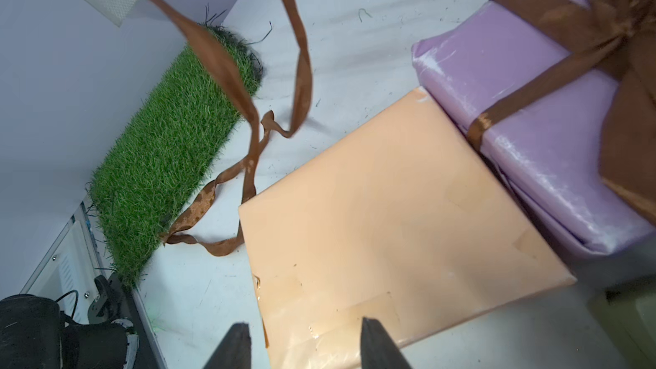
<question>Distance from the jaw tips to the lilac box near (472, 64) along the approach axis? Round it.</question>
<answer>approx. 11cm</answer>
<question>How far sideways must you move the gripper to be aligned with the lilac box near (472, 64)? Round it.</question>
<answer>right by 10cm</answer>
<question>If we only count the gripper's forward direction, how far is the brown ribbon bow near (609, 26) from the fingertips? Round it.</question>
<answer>approx. 8cm</answer>
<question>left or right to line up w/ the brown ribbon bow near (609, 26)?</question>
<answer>right</answer>
